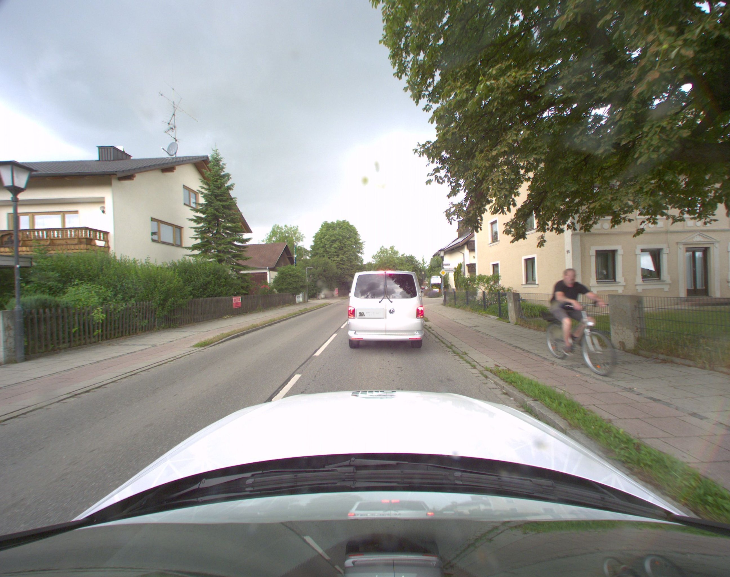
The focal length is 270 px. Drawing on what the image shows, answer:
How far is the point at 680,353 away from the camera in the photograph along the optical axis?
15.1 ft

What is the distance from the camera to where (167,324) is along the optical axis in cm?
1009

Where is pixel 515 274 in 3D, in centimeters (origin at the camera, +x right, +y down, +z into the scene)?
(843, -68, 1582)

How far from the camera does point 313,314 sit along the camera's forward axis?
1618cm

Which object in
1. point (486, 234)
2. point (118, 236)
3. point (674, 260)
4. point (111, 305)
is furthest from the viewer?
point (486, 234)

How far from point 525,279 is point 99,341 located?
1779 cm

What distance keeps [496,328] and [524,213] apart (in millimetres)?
3710

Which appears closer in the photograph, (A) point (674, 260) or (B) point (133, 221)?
(A) point (674, 260)

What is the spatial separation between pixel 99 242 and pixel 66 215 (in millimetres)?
2293

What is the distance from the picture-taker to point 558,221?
783cm

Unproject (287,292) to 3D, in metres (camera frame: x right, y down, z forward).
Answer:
(-7.39, 0.52, 24.59)

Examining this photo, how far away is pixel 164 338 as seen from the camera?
836 centimetres

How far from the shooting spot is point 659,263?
11.8 meters

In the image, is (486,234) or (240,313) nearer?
(240,313)

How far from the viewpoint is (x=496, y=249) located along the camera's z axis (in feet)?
58.9

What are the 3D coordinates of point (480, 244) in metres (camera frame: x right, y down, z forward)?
(8.15, -3.10, 20.25)

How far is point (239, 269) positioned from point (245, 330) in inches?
317

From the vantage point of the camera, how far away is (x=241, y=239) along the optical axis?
656 inches

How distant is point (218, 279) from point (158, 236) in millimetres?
4817

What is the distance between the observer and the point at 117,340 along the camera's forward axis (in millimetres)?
8057

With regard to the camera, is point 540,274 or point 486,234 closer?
point 540,274

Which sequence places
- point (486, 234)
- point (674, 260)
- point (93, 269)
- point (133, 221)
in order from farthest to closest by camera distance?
point (486, 234) > point (133, 221) > point (674, 260) > point (93, 269)

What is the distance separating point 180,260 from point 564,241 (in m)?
21.1
